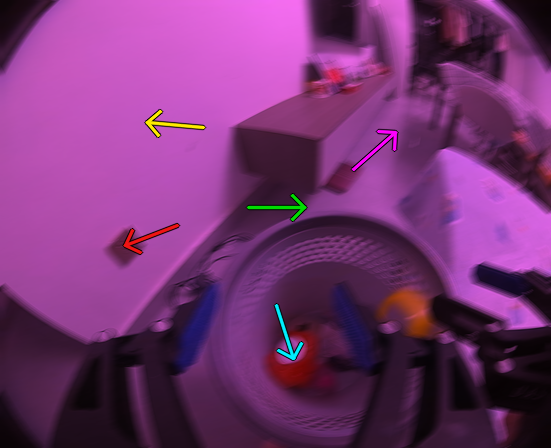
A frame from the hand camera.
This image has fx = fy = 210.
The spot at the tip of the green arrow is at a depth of 92 centimetres.
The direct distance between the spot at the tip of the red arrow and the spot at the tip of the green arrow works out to 71 centimetres.
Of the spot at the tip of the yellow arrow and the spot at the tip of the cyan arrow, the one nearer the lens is the spot at the tip of the cyan arrow.
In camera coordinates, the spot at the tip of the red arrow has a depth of 46 centimetres.
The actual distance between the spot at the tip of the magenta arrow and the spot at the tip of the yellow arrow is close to 178 centimetres.
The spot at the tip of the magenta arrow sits 145 centimetres from the camera.
